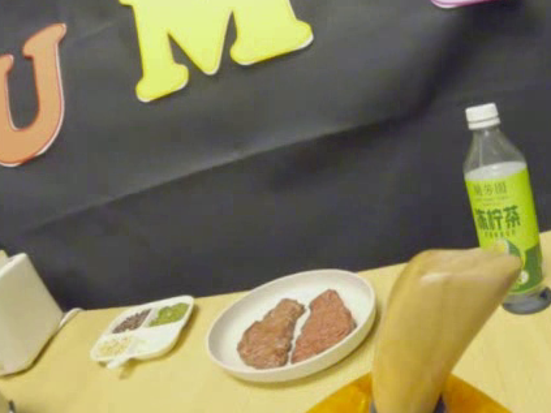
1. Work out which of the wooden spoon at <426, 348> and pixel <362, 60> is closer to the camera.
Looks like the wooden spoon at <426, 348>.
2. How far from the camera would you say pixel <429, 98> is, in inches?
Pixel <429, 98> sits about 25.6 in away.
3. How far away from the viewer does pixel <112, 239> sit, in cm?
Somewhere near 85.7 cm.
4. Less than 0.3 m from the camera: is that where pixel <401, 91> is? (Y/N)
N
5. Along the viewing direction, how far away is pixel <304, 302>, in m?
Close to 0.530 m.
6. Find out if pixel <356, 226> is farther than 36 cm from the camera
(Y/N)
Y
